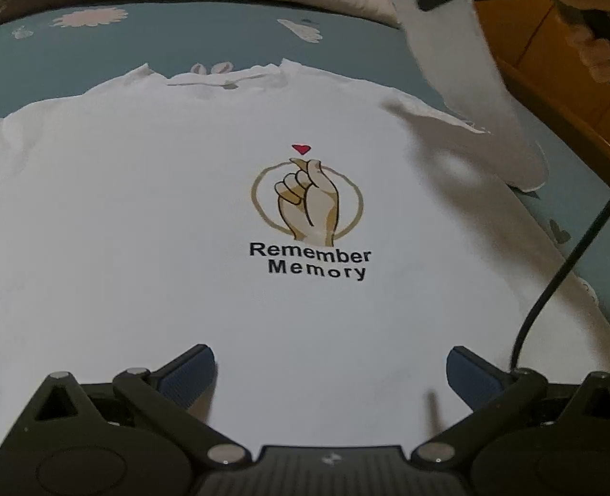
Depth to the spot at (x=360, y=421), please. Around 15.3 cm.
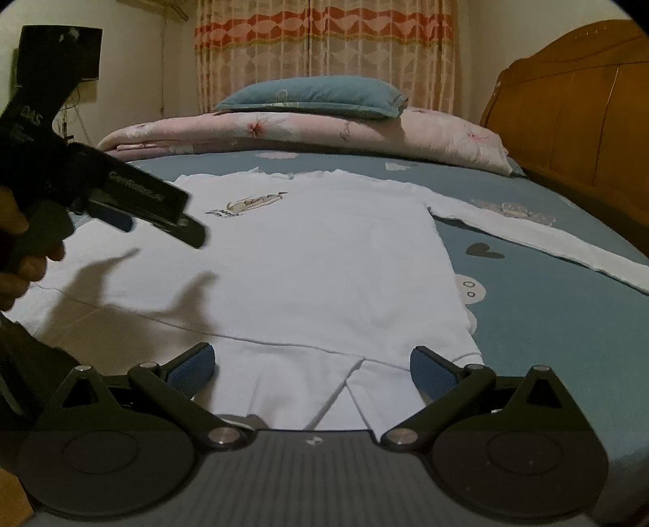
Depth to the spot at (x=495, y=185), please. Around 64.7 cm.
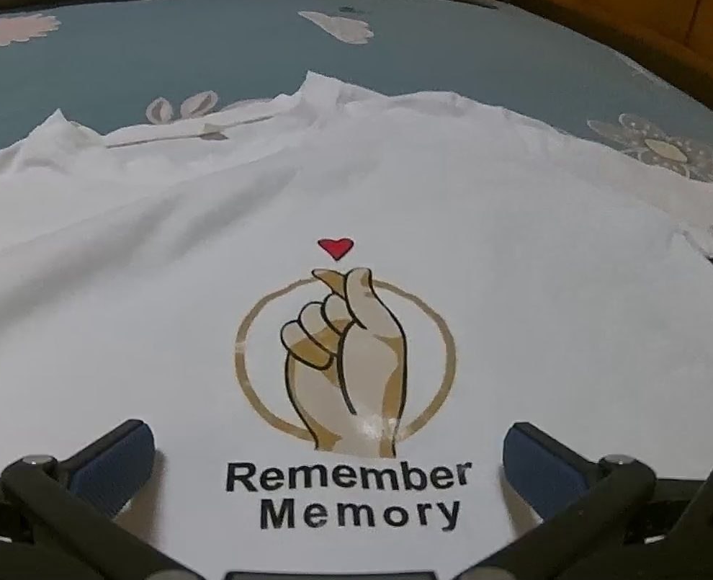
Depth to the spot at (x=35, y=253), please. Around 19.3 cm.
